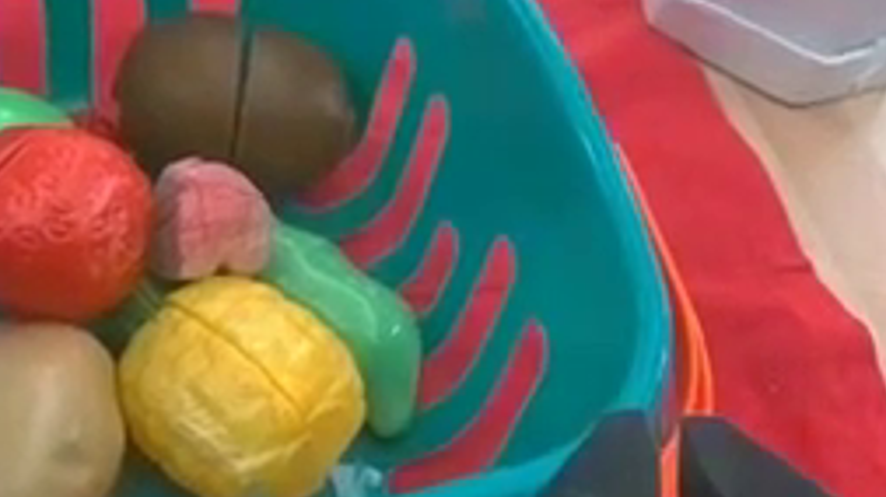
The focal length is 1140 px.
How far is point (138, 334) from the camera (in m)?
0.26
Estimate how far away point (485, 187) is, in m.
0.29
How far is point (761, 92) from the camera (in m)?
0.46
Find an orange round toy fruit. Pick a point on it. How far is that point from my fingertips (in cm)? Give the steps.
Where the fingertips would meet: pixel (674, 485), depth ~ 10.9 cm
Orange round toy fruit: pixel (40, 208), depth ~ 23.9 cm
Ahead = object depth - fingertip depth = 23.9 - 10.9 = 13.0 cm
Right of the fingertips ~ -12.1 cm
Down from the fingertips ~ -3.6 cm
Straight-line distance = sqrt(ahead**2 + right**2 + down**2) = sqrt(13.0**2 + (-12.1)**2 + (-3.6)**2) = 18.1 cm
